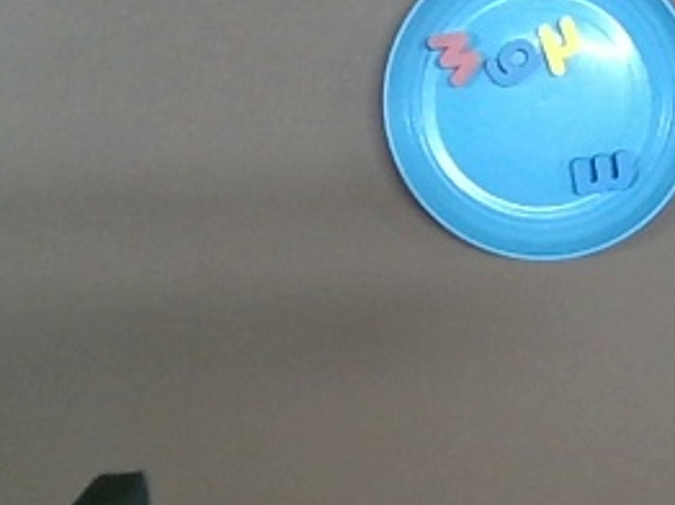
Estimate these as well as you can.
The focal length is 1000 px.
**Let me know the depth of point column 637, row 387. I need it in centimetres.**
63.9

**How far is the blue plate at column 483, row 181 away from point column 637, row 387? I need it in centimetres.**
16.8

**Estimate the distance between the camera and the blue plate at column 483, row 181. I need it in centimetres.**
62.7

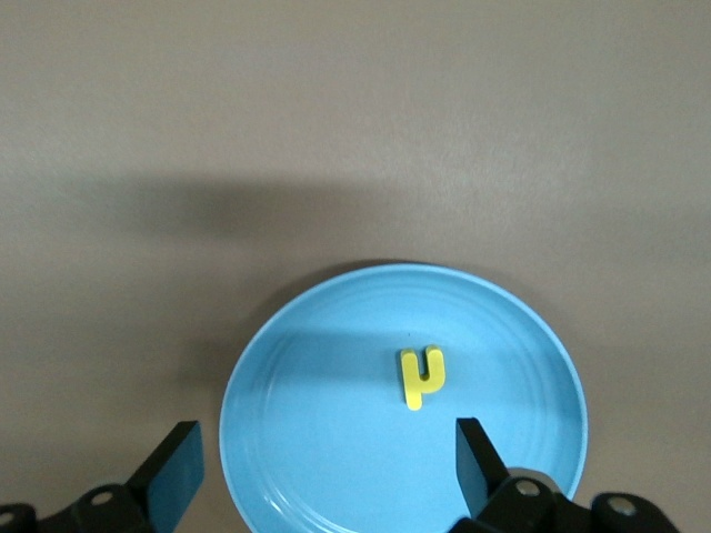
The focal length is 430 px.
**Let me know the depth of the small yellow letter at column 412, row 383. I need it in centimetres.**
23.5

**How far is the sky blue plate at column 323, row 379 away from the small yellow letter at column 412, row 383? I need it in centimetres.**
5.0

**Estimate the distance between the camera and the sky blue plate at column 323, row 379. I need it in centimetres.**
24.2

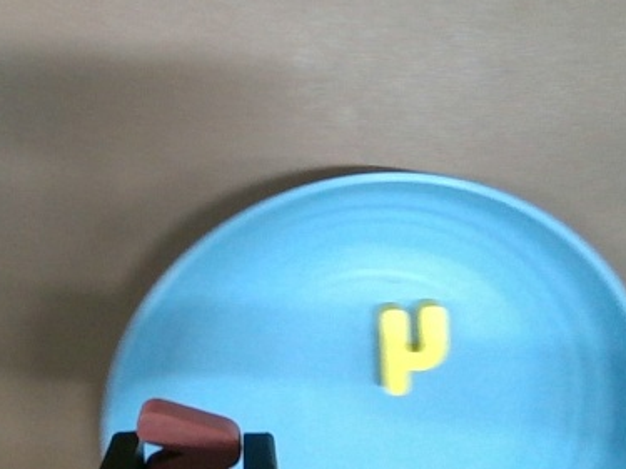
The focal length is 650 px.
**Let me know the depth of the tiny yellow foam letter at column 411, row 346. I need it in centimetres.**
24.2

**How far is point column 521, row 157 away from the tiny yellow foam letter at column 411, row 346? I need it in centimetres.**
7.9

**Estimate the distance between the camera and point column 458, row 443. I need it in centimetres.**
25.8

